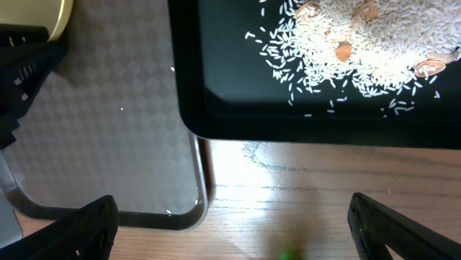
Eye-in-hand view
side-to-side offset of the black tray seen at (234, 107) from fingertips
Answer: Roughly 0.2 inches to the right.
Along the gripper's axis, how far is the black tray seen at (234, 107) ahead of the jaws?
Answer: Looks like 5.5 inches.
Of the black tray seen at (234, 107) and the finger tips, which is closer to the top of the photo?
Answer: The black tray seen at (234, 107) is nearer the top of the photo than the finger tips.
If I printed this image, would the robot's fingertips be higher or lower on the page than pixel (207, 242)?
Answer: The robot's fingertips are higher in the image.
